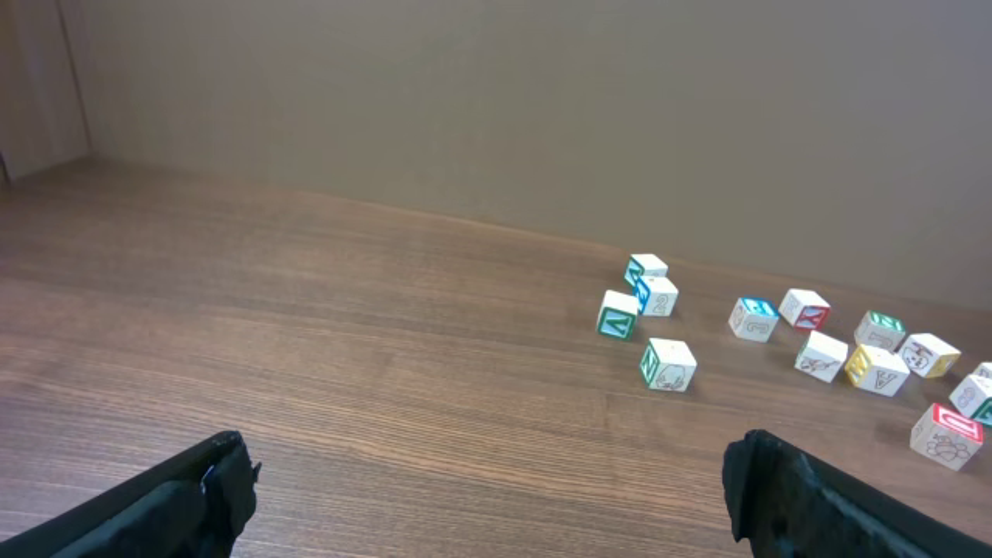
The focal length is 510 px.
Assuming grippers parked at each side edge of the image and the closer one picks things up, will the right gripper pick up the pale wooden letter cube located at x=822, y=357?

yes

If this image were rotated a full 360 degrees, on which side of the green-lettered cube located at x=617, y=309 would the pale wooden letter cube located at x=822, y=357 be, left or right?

right

